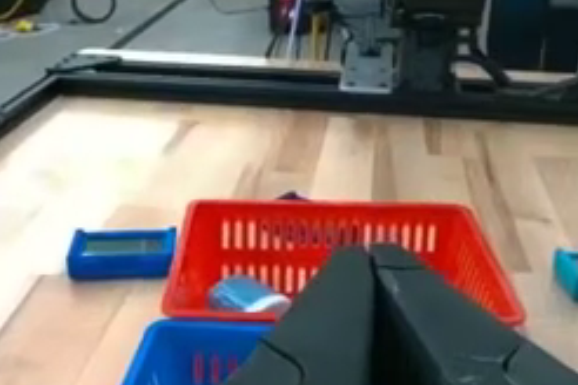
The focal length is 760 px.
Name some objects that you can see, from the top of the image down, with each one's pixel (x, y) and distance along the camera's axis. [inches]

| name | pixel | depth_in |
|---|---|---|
| red plastic basket | [280, 245] | 16.4 |
| blue rectangular frame | [78, 266] | 17.4 |

